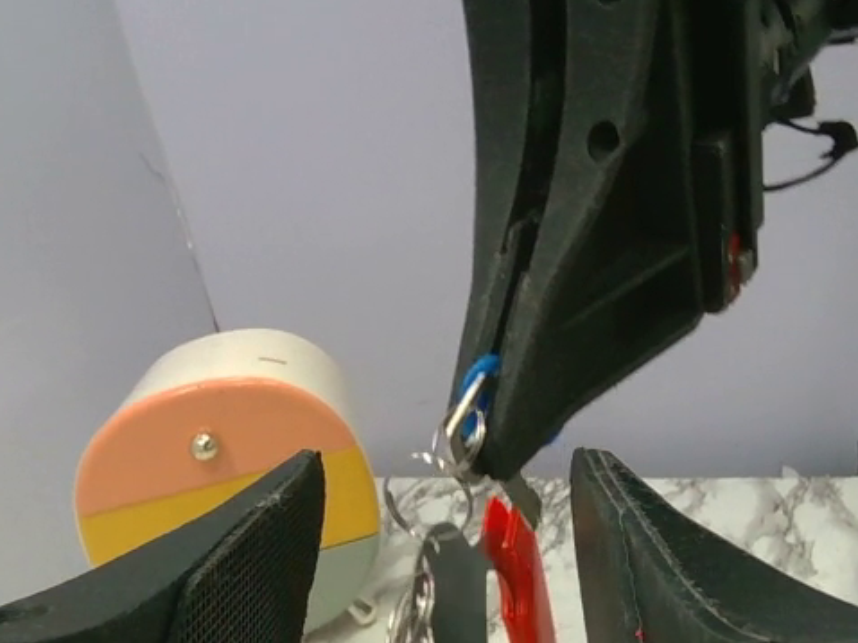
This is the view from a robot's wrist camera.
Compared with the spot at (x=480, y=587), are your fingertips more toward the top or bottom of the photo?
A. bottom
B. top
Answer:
B. top
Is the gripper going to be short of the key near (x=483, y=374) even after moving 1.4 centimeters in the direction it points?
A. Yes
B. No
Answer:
A. Yes
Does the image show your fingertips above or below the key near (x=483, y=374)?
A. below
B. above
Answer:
A. below
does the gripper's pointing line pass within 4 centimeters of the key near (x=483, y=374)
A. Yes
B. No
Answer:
A. Yes
